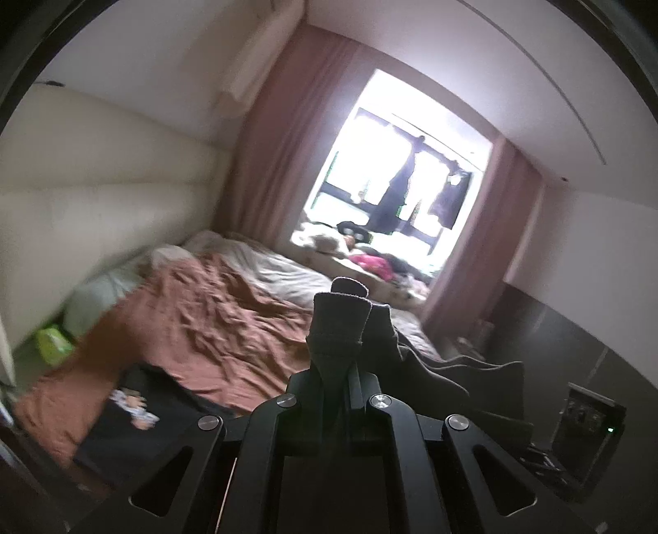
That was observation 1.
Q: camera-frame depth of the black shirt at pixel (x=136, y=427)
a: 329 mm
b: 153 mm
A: a
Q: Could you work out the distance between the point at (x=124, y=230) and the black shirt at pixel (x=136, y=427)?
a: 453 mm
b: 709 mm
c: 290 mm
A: b
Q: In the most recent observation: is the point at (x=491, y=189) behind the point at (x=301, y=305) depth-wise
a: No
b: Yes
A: b
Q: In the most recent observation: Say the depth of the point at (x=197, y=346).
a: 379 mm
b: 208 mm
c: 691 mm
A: c
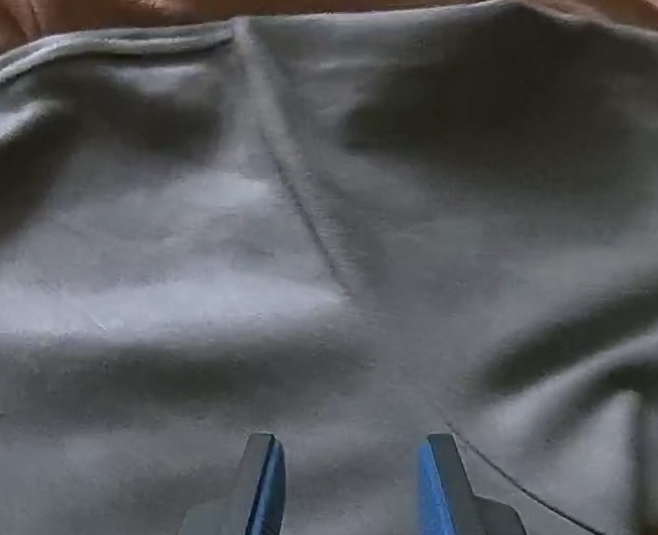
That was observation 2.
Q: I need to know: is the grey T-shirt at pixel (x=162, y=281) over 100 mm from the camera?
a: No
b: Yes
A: b
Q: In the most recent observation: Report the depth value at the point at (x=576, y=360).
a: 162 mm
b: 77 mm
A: a
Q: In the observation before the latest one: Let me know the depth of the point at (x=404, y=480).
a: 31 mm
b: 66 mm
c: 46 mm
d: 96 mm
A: c
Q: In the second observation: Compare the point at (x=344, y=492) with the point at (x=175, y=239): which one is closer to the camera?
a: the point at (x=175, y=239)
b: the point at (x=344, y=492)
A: b
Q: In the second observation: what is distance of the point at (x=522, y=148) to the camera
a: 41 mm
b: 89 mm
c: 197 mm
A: c
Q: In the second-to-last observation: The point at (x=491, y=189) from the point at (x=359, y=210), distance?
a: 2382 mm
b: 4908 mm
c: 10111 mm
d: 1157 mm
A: d
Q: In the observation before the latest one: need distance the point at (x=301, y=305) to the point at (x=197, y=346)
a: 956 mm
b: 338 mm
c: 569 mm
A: c
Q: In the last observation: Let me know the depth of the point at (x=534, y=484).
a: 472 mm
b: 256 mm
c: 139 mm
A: c
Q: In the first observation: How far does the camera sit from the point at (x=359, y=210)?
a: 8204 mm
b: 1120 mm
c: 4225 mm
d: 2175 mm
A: d
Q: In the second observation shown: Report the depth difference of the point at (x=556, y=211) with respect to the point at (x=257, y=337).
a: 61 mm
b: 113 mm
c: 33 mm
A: c
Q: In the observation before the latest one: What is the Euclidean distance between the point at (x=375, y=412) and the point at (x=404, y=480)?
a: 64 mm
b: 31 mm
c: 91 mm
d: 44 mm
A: b
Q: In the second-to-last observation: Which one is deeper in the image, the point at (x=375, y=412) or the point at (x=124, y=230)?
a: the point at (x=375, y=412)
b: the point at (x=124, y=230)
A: b
